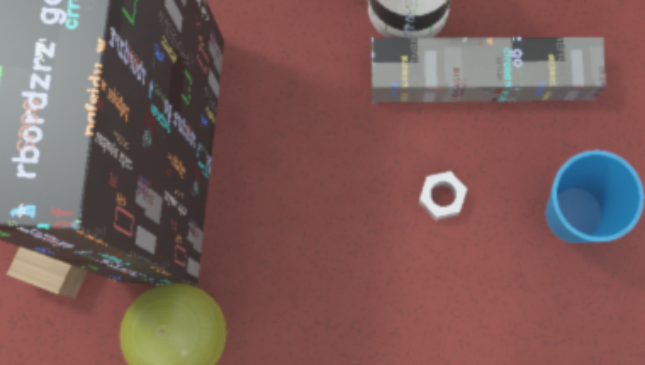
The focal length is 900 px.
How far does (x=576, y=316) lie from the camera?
0.68m

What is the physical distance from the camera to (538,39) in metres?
0.69

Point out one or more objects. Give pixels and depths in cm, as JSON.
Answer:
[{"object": "cup", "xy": [594, 199], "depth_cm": 69.7}, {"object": "nut", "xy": [445, 182], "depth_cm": 69.9}]

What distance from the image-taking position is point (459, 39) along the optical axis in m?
0.69

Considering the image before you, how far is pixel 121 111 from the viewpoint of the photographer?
482 mm

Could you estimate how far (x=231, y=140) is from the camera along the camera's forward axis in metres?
0.73

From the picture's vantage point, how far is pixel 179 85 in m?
0.60

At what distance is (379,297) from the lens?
2.280ft

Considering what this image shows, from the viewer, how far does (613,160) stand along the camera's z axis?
2.071 feet
